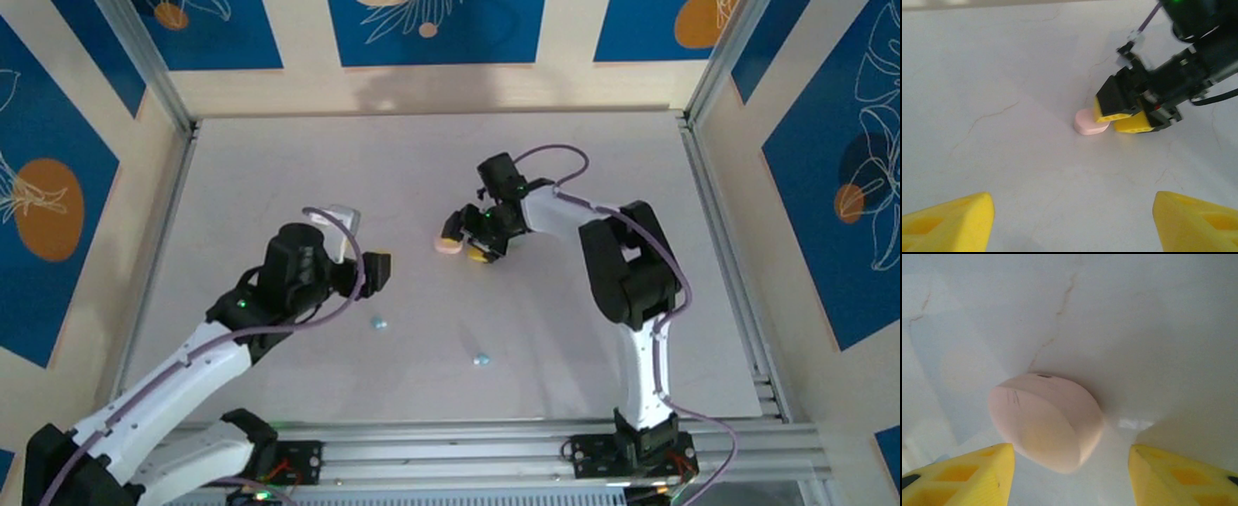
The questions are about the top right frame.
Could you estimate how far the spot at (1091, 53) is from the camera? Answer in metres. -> 0.445 metres
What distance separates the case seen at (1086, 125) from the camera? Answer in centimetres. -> 31.6 centimetres
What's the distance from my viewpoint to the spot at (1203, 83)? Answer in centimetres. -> 23.6 centimetres
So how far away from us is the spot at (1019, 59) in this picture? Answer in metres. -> 0.395 metres
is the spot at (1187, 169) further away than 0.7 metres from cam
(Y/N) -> N
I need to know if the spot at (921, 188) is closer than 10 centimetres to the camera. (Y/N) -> N
